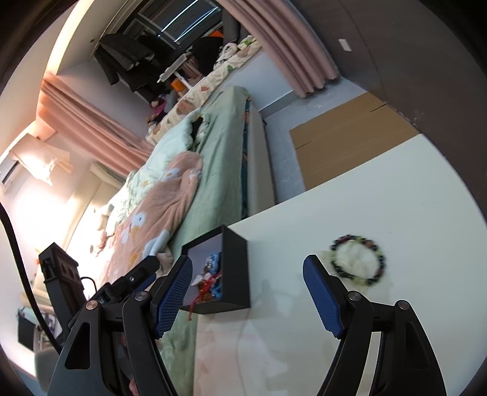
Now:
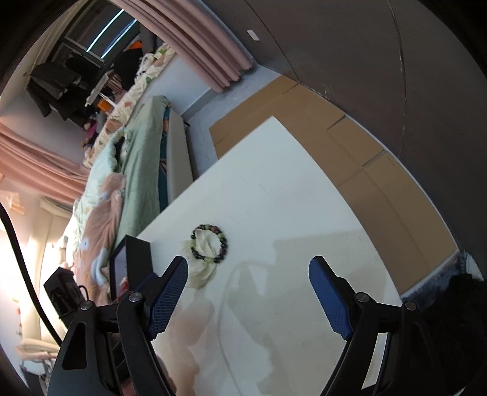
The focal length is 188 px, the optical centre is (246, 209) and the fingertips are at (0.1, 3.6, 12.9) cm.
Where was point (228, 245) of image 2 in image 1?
[388, 266]
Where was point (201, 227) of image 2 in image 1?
[351, 238]
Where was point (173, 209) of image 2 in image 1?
[287, 208]
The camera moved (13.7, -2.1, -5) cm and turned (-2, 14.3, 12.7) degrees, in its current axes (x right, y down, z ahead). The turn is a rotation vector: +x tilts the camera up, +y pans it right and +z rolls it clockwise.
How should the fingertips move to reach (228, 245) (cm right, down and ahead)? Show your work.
Match in image 1: (388, 266)
Lens distortion: too large to triangulate
Depth by eye ≈ 23.5 cm
Right of the camera = (x - centre x) * depth / focal length = (228 - 246) * 23.5 / 188 = -2.2 cm
Down from the camera = (y - centre y) * depth / focal length = (245 - 209) * 23.5 / 188 = 4.5 cm
Offset = (right, down, depth) - fingertips = (-2.2, 4.5, 23.5) - (0.1, 3.6, 12.9) = (-2.3, 0.9, 10.6) cm
Would closing now pinch that exact spot? no
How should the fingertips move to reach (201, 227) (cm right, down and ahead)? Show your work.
Match in image 1: (351, 238)
Lens distortion: too large to triangulate
Depth by eye ≈ 26.8 cm
Right of the camera ≈ -6.6 cm
Down from the camera ≈ 2.5 cm
Offset = (right, down, depth) - fingertips = (-6.6, 2.5, 26.8) - (0.1, 3.6, 12.9) = (-6.7, -1.1, 13.9) cm
Would closing now pinch that exact spot? no
